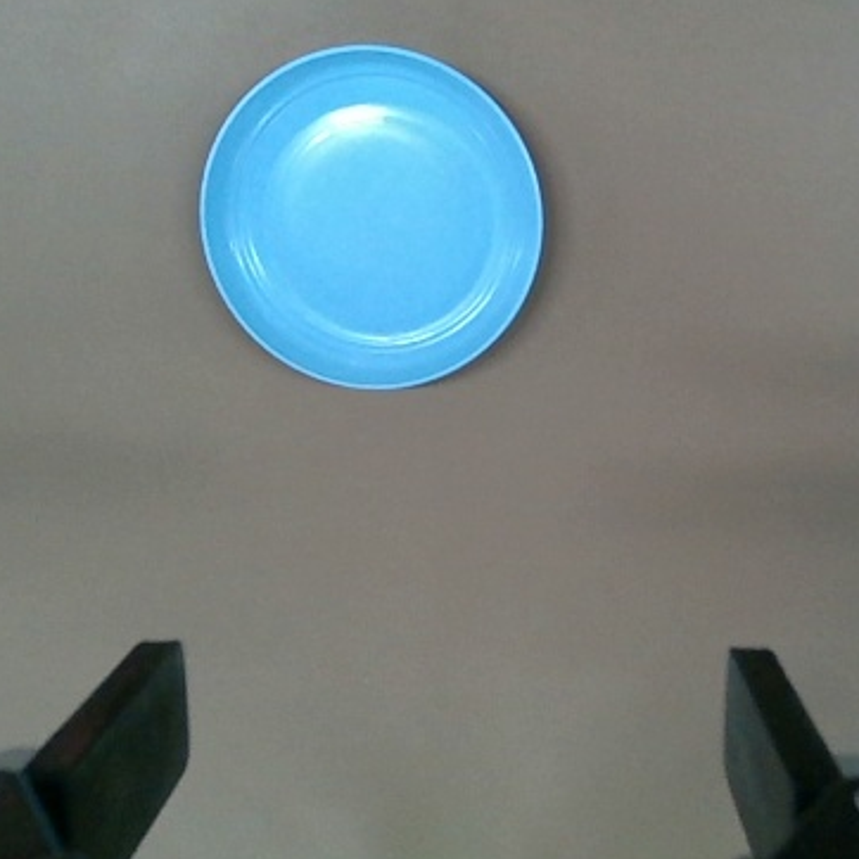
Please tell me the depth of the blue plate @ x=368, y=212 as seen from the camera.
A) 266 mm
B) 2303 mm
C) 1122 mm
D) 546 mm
D)
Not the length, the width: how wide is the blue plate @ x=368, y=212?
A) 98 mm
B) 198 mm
B)
